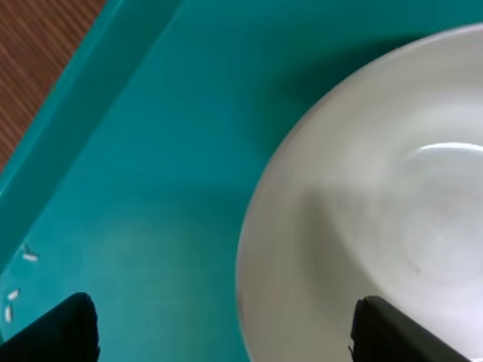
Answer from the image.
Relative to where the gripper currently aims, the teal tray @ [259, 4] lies 1.1 cm right and 5.8 cm up.
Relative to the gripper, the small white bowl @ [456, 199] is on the right.
